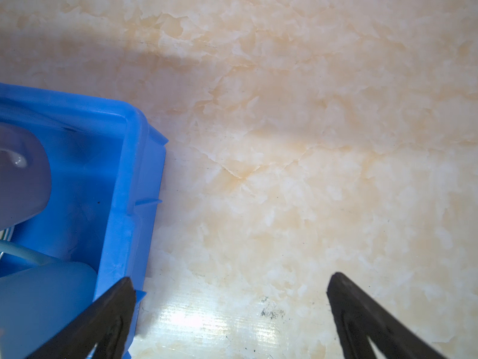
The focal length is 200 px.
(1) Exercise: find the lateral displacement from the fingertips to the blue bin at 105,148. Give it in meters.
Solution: 0.15 meters to the left
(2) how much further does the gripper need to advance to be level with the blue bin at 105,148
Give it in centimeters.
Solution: ~17 centimeters
